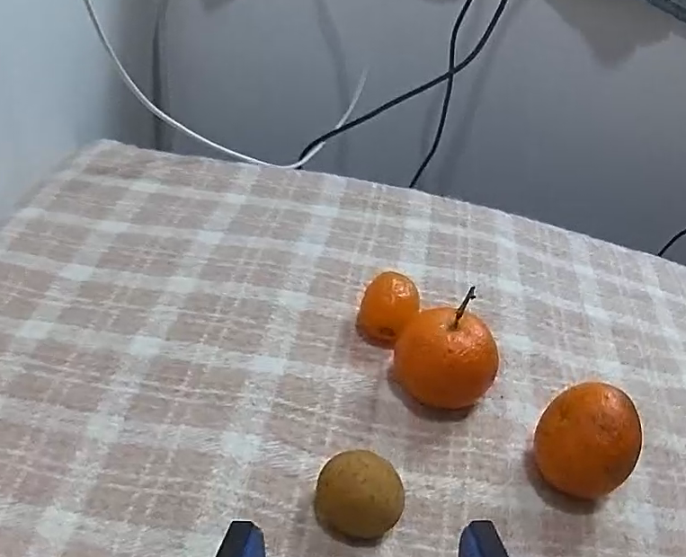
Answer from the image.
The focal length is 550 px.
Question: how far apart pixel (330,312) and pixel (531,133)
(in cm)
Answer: 30.5 cm.

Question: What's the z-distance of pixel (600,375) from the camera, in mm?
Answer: 222 mm.

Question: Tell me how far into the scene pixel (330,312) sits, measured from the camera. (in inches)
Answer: 8.9 in.

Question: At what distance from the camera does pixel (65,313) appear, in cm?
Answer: 20.7 cm.

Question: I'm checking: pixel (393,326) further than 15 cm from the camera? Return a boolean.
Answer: True

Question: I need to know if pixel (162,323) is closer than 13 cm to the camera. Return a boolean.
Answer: False

